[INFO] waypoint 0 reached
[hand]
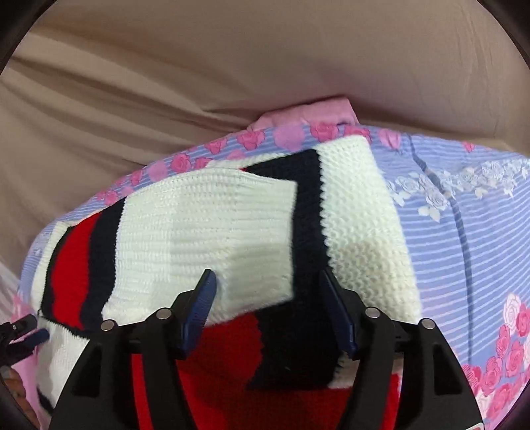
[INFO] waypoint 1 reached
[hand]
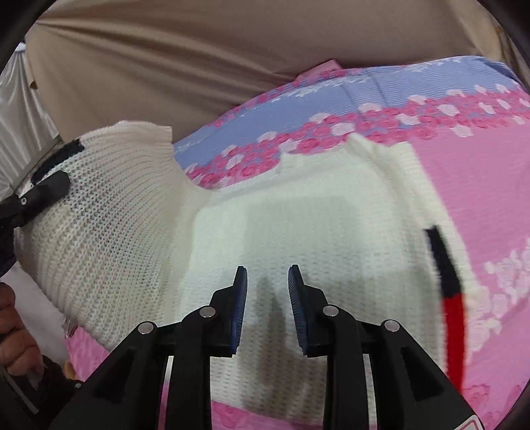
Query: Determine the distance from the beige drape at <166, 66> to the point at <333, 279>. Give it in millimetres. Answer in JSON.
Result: {"value_mm": 659}
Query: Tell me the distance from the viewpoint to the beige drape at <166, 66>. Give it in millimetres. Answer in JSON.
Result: {"value_mm": 413}
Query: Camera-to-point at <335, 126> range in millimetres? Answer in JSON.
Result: {"value_mm": 285}
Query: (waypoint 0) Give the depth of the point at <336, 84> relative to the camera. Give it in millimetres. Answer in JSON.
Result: {"value_mm": 157}
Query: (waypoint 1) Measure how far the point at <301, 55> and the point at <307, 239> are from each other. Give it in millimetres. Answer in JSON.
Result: {"value_mm": 503}
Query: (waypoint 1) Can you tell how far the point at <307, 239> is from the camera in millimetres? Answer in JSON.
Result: {"value_mm": 158}
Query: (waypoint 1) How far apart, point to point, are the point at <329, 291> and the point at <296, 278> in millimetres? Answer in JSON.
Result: {"value_mm": 38}
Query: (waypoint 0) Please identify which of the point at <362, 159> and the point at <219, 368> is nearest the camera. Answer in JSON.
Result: {"value": "point at <219, 368>"}
